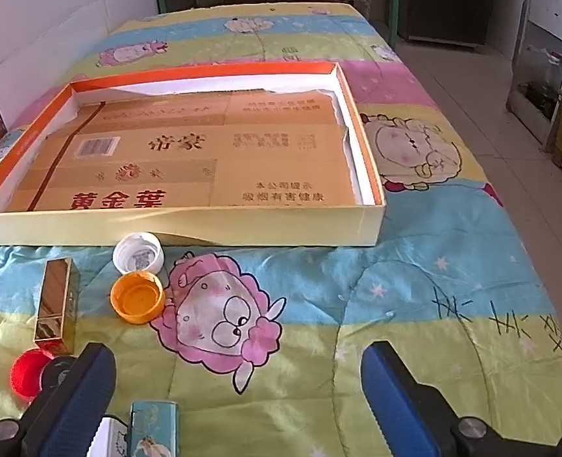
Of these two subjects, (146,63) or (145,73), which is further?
(146,63)

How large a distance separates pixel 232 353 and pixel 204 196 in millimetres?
128

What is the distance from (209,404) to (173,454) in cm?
3.2

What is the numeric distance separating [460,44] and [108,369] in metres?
2.620

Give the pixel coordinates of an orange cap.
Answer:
(136, 296)

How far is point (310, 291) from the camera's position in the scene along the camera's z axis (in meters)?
0.225

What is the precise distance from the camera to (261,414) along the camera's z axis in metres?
0.173

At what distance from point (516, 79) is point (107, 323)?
1850mm

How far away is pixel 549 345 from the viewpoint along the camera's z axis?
191 mm

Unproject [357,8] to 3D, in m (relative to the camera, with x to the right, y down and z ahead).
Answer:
(0.475, -1.291, 2.071)

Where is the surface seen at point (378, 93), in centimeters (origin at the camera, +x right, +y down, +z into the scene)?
(11.0, -14.9, 41.4)

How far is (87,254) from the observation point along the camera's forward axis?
244 mm

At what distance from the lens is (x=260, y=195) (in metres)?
0.285

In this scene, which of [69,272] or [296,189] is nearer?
[69,272]

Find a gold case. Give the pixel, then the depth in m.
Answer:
(55,304), 0.199 m

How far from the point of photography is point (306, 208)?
0.228 m

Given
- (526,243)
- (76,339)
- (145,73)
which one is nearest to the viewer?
(76,339)

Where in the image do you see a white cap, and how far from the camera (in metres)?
(138, 252), 0.238 metres

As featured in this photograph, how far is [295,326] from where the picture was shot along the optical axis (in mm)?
209

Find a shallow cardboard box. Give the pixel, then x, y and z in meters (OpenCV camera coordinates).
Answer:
[174, 233], at (-0.066, 0.003, 0.241)

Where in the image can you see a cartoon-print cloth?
(407, 308)

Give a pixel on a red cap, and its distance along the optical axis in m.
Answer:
(28,374), 0.172 m

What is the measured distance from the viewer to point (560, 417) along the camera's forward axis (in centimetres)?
15.9
